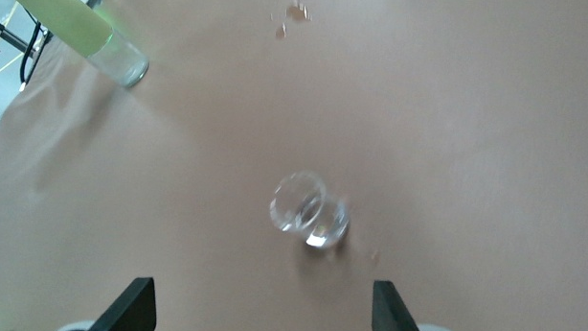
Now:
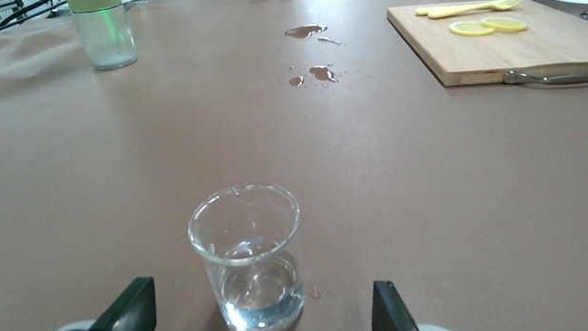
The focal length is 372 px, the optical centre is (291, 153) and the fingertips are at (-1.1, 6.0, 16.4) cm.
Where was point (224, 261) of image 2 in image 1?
[302, 227]
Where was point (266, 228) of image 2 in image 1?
[309, 189]
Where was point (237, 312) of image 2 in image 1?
[316, 237]
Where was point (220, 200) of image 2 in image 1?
[281, 190]
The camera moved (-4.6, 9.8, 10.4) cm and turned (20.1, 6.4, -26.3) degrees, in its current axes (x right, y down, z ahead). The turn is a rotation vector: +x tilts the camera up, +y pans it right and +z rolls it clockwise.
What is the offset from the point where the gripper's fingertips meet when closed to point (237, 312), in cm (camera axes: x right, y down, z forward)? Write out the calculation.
In image 1: (316, 237)
Lens distortion: small
Without the rotation = (316, 237) rotated by (-20.1, -6.4, 26.3) degrees = (197, 382)
Parallax in y = 382 - 312 = 70 px
Pixels from centre = 382 - 153 = 229 px
Depth = (focal length * move down - pixels from centre * move ahead) / parallax = (372 * 9.8 - 229 * 10.4) / 70 = (3645.6 - 2381.6) / 70 = 1264 / 70 = 18.1 cm
Right of the camera = (x - centre x) * depth / focal length = (237 - 291) * 18.1 / 372 = -2.6 cm
Down from the camera = (y - centre y) * depth / focal length = (312 - 153) * 18.1 / 372 = 7.7 cm
From the fingertips = (right, down, depth) - fingertips = (-2.6, 7.7, 18.1) - (-1.1, 6.0, 16.4) = (-1.5, 1.7, 1.7) cm
Would closing now pinch that exact spot? no
